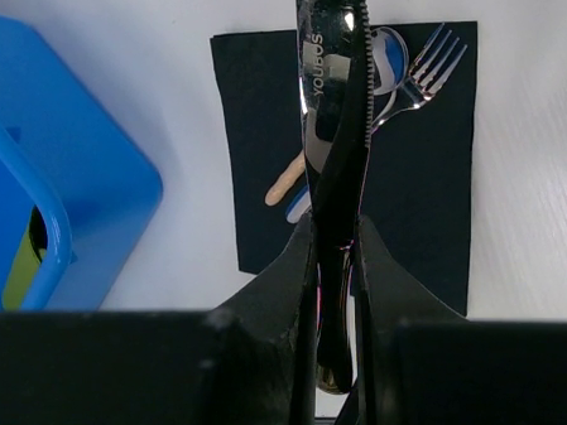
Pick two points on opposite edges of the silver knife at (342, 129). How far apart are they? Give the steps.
Physical size ≈ 1.6 cm
Edges: (303, 131), (369, 128)
Apparent size = √((369 − 303)² + (131 − 128)²) = 66 px
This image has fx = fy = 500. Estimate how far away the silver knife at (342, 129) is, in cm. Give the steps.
Depth = focal length × physical size ÷ apparent size = 500 × 1.6 ÷ 66 = 12.1 cm
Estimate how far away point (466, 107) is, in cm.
30.9
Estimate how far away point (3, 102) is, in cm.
37.4
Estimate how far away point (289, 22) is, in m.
0.355
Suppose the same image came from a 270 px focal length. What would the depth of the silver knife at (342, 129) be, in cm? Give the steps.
Depth = focal length × physical size ÷ apparent size = 270 × 1.6 ÷ 66 = 6.5 cm
